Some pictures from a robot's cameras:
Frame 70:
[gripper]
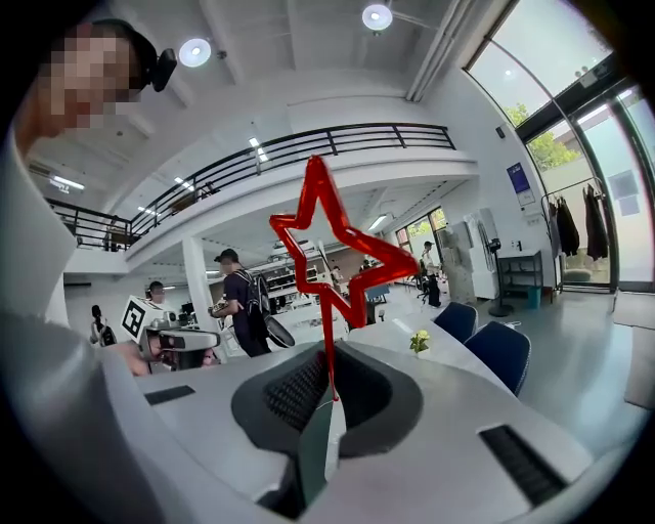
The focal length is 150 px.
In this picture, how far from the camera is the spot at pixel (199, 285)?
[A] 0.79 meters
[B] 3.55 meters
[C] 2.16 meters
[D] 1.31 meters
C
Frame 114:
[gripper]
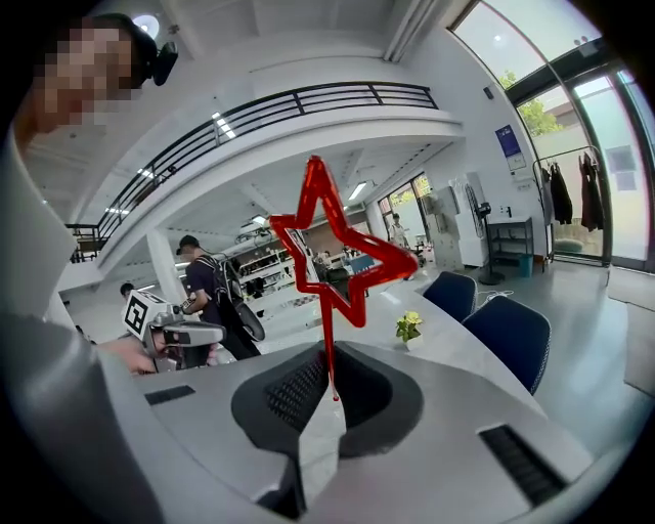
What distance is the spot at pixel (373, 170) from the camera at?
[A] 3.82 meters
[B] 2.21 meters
A
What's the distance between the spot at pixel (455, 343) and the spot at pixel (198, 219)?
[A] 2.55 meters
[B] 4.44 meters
B
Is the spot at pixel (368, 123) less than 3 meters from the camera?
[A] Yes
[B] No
A
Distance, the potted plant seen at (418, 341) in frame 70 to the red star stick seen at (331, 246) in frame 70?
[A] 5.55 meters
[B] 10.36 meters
A
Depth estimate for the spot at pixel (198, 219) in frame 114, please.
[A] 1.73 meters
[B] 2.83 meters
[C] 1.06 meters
B
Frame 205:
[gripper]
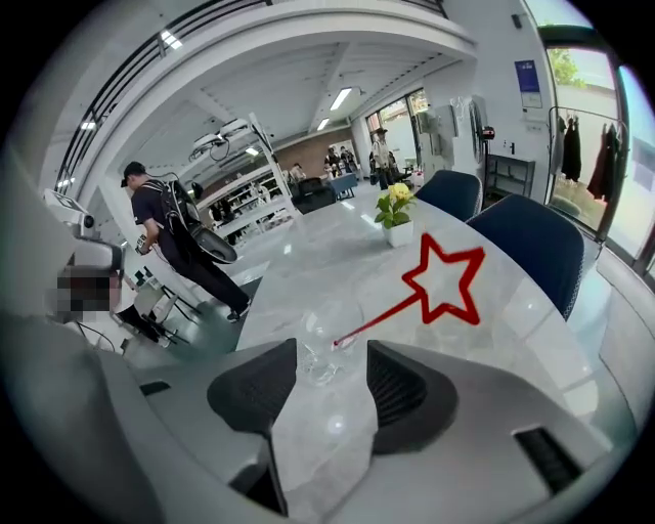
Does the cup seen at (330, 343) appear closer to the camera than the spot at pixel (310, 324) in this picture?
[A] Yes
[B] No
A
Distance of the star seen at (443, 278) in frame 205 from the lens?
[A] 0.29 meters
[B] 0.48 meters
A
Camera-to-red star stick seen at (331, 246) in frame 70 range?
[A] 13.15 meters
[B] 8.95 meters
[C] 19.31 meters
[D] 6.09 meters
D
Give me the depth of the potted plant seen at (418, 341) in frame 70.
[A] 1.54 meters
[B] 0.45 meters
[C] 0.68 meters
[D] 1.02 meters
C
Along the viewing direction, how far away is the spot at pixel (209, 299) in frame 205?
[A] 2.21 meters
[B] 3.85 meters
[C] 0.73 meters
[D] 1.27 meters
A
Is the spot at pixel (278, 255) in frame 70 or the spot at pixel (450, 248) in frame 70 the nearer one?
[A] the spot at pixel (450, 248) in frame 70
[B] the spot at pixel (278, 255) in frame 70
B
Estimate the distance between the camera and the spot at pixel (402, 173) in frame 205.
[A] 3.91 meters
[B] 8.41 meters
A
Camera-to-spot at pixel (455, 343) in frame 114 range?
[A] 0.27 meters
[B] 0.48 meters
B
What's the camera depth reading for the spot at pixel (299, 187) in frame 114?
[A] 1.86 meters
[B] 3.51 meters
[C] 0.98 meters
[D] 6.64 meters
B
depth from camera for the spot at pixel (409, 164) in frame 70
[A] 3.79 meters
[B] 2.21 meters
B
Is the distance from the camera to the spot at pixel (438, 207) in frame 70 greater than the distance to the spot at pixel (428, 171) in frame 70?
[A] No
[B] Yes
B
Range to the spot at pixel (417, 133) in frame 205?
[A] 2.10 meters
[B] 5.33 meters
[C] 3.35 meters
C
